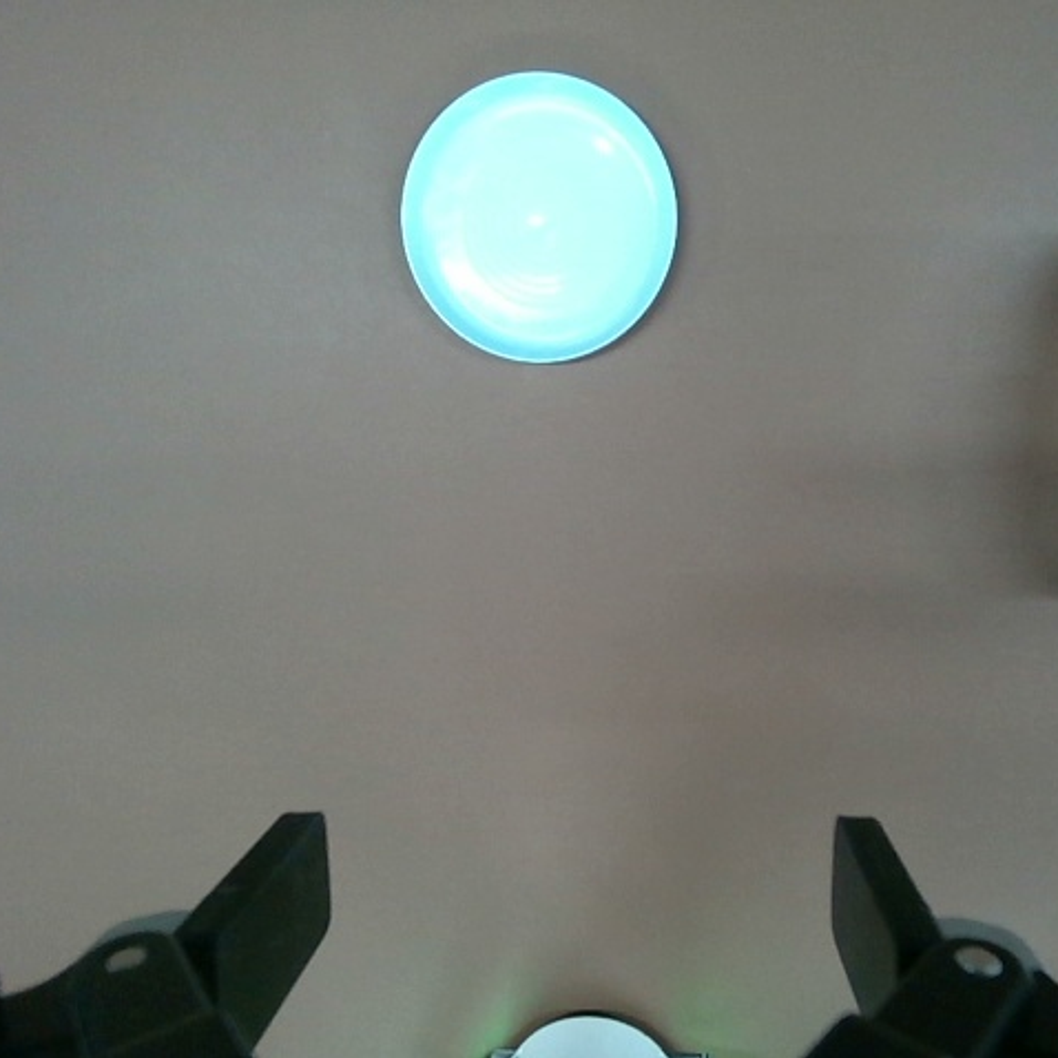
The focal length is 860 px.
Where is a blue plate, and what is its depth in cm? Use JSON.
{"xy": [541, 189], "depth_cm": 57.4}
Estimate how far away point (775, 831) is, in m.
0.676
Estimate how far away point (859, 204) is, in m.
0.577
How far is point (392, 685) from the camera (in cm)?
66.0
